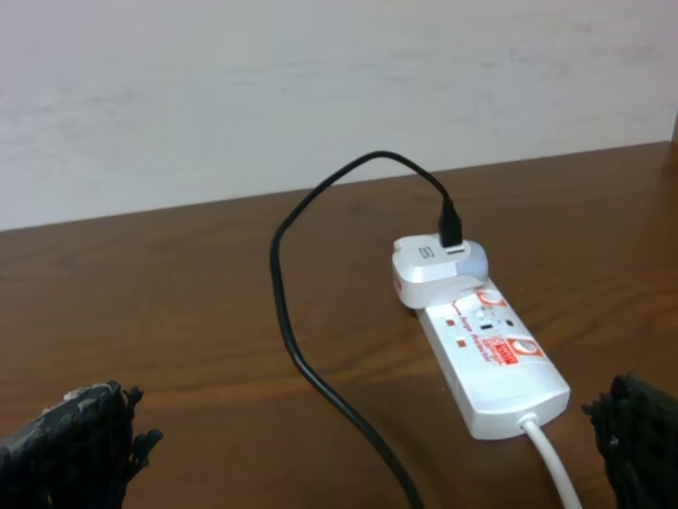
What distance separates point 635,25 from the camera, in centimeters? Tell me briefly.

It's 57.5 centimetres away.

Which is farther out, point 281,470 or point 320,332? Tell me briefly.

It's point 320,332.

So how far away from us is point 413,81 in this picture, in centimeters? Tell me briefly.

It's about 57.8 centimetres away.

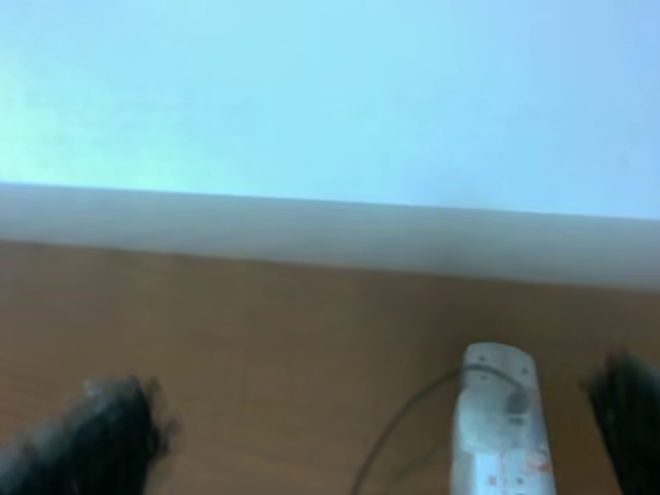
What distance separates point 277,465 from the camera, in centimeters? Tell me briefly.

It's 41.3 centimetres away.

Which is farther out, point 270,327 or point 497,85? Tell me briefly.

It's point 270,327.

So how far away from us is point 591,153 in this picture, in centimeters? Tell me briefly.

It's about 48.0 centimetres away.

